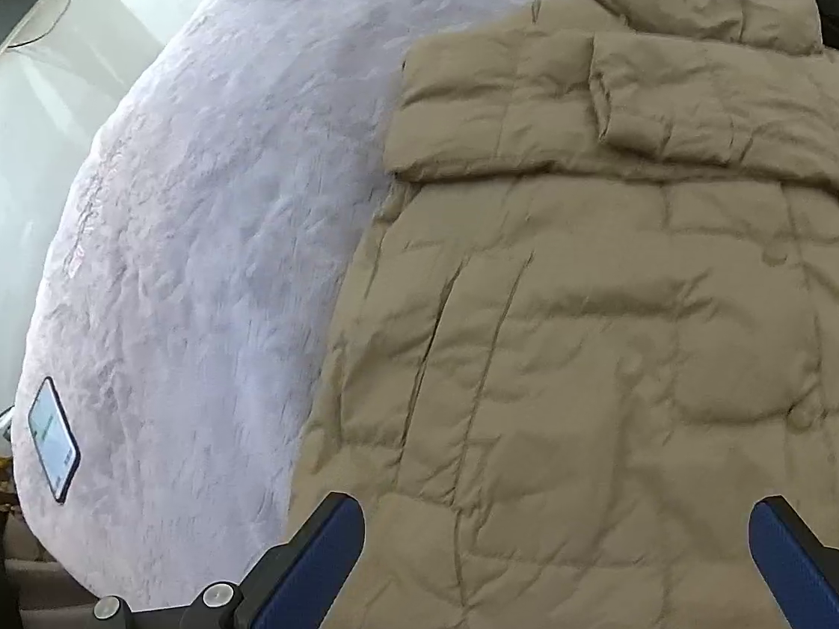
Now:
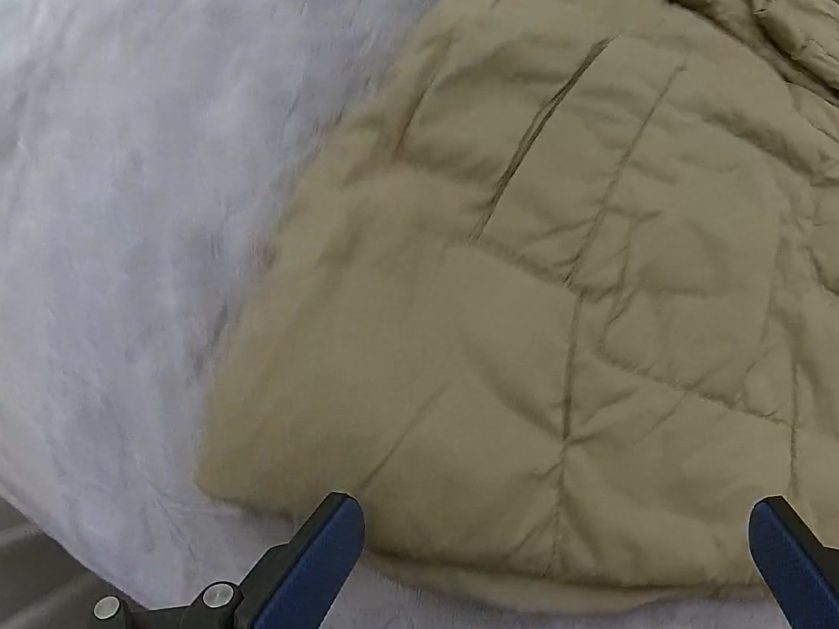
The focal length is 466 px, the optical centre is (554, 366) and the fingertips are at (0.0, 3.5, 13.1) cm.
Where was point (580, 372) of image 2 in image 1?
[464, 565]
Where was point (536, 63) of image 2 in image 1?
[402, 335]
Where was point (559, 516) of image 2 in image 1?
out of view
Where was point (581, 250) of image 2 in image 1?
[455, 482]
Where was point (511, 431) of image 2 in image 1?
[427, 605]
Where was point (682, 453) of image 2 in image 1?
[547, 606]
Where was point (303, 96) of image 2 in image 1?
[286, 394]
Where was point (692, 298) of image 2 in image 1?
[536, 495]
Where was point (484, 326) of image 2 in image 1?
[404, 545]
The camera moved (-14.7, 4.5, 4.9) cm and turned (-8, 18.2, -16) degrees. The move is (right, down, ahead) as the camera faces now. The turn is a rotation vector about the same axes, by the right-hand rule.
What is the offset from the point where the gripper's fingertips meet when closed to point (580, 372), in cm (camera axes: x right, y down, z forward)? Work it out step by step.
Same point in image 1: (464, 565)
Lens distortion: large, but it has little effect on this depth
Corrected for the turn = (464, 565) rotated by (8, -18.2, 16) degrees = (255, 457)
Parallax in x = 255 - 580 = -325 px
Pixels from centre = 255 - 554 = -299 px
Depth = (focal length × move right - pixels from centre × move ahead) / parallax = (466 × (-14.7) - (-299) × 4.9) / (-325) = (-6850.2 - (-1465.1)) / (-325) = -5385.1 / (-325) = 16.6 cm
Right of the camera = (x - centre x) × depth / focal length = (580 - 554) × 16.6 / 466 = 0.9 cm
Down from the camera = (y - centre y) × depth / focal length = (372 - 366) × 16.6 / 466 = 0.2 cm
Offset = (right, down, depth) - fingertips = (0.9, 0.2, 16.6) - (0.0, 3.5, 13.1) = (0.9, -3.3, 3.5) cm
Between the fingers? no
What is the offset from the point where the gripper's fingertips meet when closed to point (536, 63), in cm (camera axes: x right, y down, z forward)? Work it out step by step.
Same point in image 1: (402, 335)
Lens distortion: large, but it has little effect on this depth
Corrected for the turn = (402, 335) rotated by (8, -18.2, 16) degrees = (235, 184)
Parallax in x = 235 - 536 = -301 px
Pixels from centre = 235 - 554 = -319 px
Depth = (focal length × move right - pixels from centre × move ahead) / parallax = (466 × (-14.7) - (-319) × 4.9) / (-301) = (-6850.2 - (-1563.1)) / (-301) = -5287.1 / (-301) = 17.6 cm
Right of the camera ≈ -0.8 cm
Down from the camera ≈ -13.5 cm
Offset = (right, down, depth) - fingertips = (-0.8, -13.5, 17.6) - (0.0, 3.5, 13.1) = (-0.8, -17.0, 4.5) cm
Between the fingers? no
